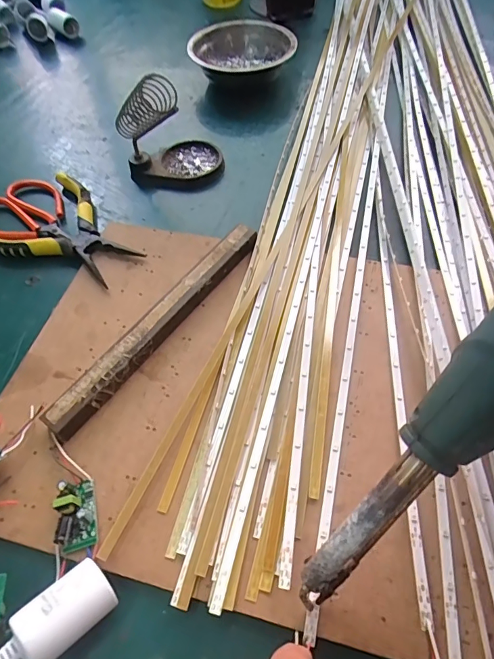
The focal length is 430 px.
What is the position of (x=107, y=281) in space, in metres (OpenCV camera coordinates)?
(-0.117, -0.040, 0.355)

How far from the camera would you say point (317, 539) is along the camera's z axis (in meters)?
0.239

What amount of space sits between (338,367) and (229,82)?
360 millimetres

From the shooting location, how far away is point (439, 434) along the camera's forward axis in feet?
0.557

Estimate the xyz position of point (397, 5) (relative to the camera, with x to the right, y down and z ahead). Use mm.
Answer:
(178, -384, 504)

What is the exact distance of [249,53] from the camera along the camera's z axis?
1.763 ft

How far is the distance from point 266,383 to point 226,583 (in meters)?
0.120

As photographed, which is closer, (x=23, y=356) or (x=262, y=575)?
(x=262, y=575)

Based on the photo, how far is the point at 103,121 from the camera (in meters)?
0.488

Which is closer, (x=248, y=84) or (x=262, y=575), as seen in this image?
(x=262, y=575)

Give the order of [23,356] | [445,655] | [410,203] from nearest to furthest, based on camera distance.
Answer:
[445,655], [23,356], [410,203]

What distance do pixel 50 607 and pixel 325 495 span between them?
0.500 ft

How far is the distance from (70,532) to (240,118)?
43.0cm

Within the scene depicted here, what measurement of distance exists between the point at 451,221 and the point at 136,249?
27.3 cm

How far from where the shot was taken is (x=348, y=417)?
0.281 metres

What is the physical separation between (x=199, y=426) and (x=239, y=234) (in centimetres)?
16.7

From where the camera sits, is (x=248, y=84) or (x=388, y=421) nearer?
(x=388, y=421)

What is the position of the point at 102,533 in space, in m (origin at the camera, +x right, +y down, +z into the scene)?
(-0.084, 0.118, 0.246)

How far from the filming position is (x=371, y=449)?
268 millimetres

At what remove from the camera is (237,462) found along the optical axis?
0.862 ft

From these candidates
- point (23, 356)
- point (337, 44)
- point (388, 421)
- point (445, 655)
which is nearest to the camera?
point (445, 655)

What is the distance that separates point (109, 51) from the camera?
59.8 centimetres

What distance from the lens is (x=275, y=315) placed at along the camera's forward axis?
32.3 centimetres
